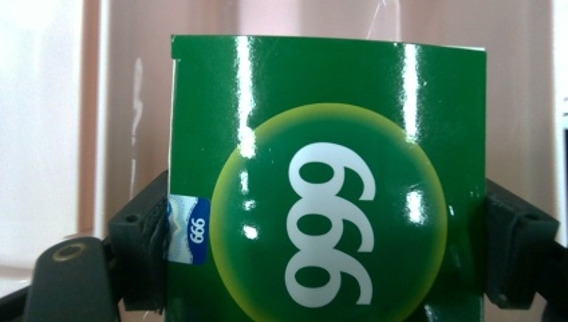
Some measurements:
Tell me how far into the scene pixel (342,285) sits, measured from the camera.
approximately 2.8 inches
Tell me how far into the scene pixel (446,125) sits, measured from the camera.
approximately 2.8 inches
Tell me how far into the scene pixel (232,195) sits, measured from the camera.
approximately 2.8 inches
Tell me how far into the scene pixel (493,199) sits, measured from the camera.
approximately 2.8 inches
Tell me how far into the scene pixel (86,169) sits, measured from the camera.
approximately 8.7 inches
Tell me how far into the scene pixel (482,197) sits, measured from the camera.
approximately 2.9 inches
